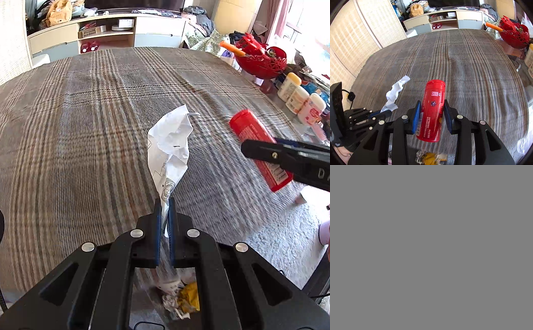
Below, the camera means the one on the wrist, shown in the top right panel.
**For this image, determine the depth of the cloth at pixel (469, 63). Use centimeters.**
19.7cm

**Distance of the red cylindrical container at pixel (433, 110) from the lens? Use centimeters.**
9.8cm

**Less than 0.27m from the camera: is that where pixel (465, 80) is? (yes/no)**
yes

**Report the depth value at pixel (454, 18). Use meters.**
0.979m

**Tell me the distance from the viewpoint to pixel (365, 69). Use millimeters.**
446mm

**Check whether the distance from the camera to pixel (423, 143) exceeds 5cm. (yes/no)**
yes

